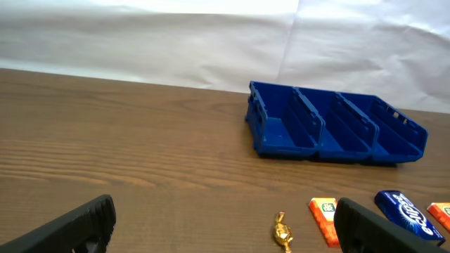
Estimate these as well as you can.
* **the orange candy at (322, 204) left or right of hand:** Right.
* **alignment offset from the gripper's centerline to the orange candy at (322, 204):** 129 millimetres to the right, then 159 millimetres down.
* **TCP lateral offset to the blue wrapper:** 233 millimetres to the right.
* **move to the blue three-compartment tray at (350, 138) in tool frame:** 227 millimetres to the right, then 137 millimetres down, then 320 millimetres forward.
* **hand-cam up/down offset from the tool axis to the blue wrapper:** 162 millimetres down.
